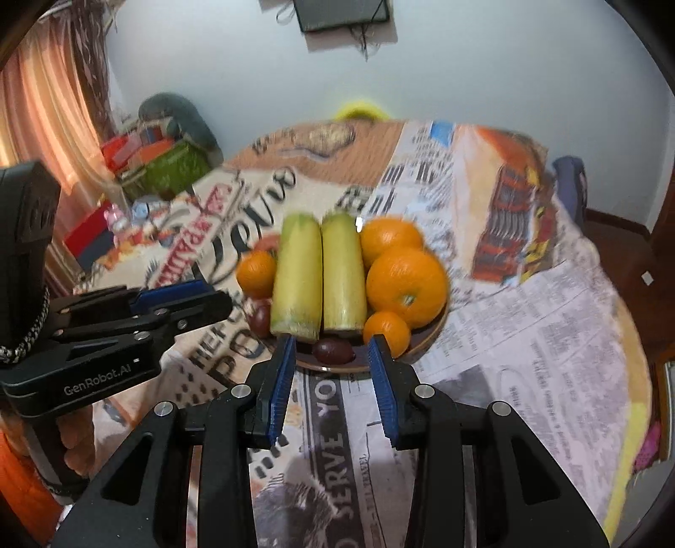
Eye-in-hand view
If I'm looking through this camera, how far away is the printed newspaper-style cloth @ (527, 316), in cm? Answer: 18.3 cm
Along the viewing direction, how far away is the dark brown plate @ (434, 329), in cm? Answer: 18.9 cm
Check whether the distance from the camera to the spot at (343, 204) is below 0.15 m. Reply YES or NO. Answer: NO
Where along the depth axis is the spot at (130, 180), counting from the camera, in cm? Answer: 113.1 cm
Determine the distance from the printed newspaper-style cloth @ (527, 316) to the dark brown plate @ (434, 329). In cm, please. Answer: 9.6 cm
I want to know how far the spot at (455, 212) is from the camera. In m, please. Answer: 0.291 m
